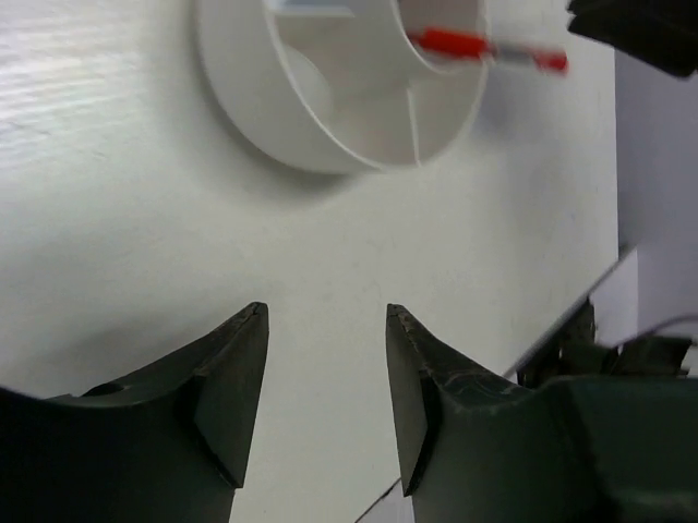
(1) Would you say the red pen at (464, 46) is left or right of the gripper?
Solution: right
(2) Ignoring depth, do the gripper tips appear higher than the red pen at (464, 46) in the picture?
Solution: no
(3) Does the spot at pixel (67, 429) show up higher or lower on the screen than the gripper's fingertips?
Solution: lower
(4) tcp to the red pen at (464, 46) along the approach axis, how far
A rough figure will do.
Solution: 12cm
